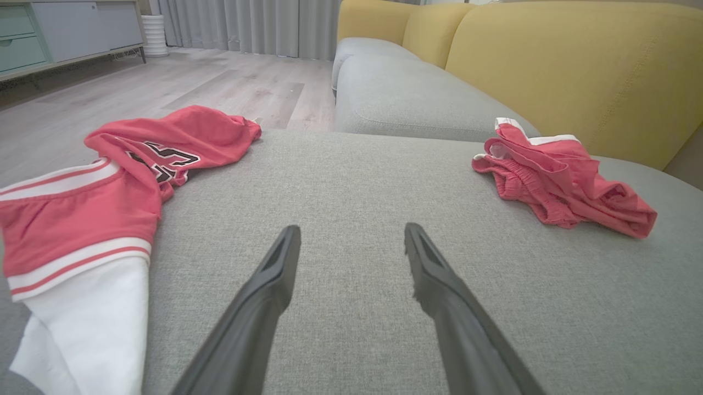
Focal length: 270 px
Which is nearer in depth, the surface at (488, 96) or the surface at (448, 315)?
=> The surface at (448, 315).
quick q: the surface at (487, 113) farther from cam than the surface at (75, 281)? Reply YES or NO.
=> YES.
What is the distance between the camera and the surface at (249, 163)?
=> 0.34 meters.
Find the real distance, not the image one, between the surface at (448, 315) and the surface at (75, 281).
=> 0.22 meters.
Depth-wise, which is further back, the surface at (486, 328) or the surface at (194, 111)?
=> The surface at (194, 111).
The surface at (194, 111) and the surface at (486, 328): distance?
=> 0.35 meters.
